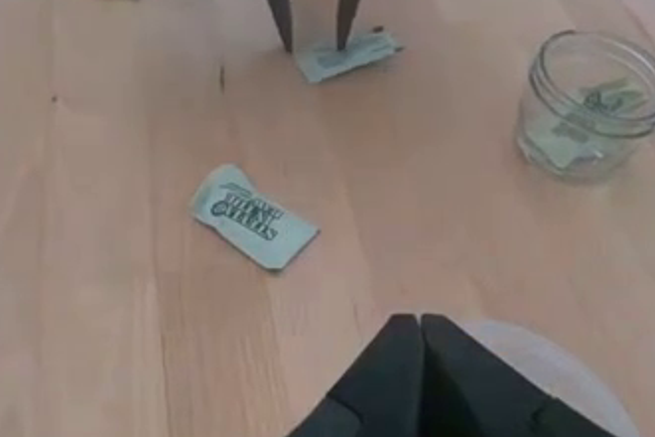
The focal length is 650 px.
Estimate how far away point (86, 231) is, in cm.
28.8
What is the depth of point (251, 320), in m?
0.272
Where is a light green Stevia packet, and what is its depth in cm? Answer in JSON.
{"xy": [266, 231], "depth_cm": 29.8}
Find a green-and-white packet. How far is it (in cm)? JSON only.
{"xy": [324, 62], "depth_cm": 37.5}
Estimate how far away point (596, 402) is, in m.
0.215
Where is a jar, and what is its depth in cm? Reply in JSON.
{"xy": [598, 92], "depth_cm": 33.9}
